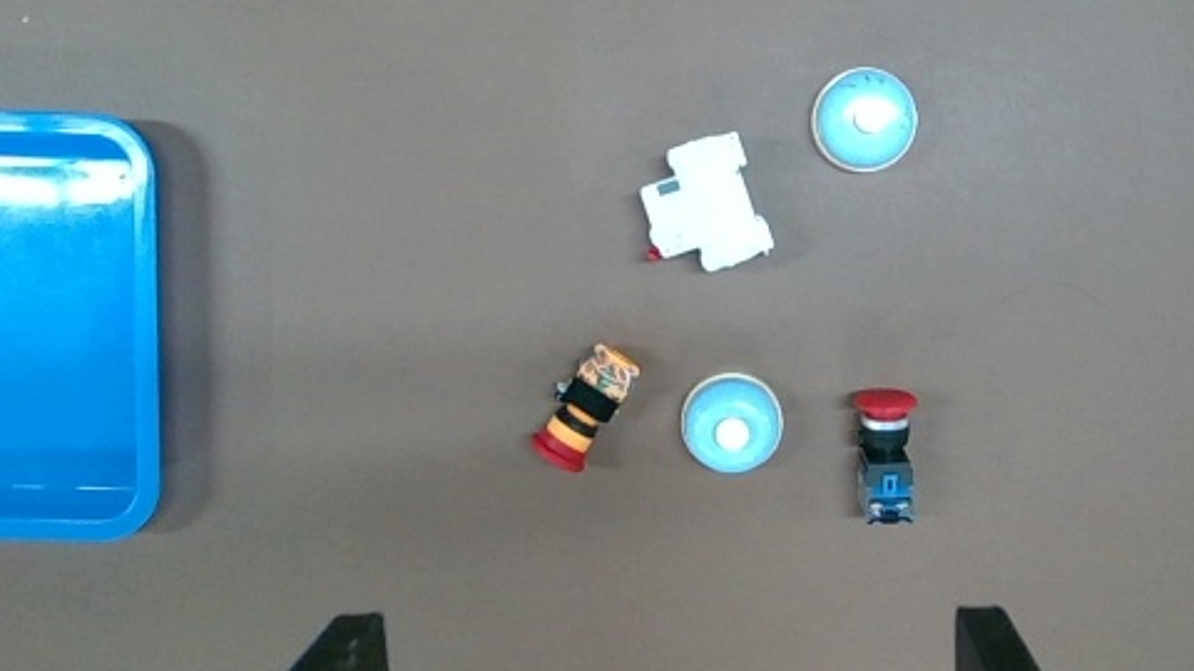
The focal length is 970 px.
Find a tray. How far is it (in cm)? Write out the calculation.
Position in the image: (46, 262)
Endpoints: (47, 115), (47, 538)
Size in pixels = 538 − 115 = 423 px
Actual size ≈ 26.1 cm
Distance from the camera = focal length × actual size ÷ size in pixels = 970 × 26.1 ÷ 423 = 59.9 cm
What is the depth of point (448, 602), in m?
0.628
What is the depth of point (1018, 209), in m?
0.609
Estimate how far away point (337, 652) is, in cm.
13.4
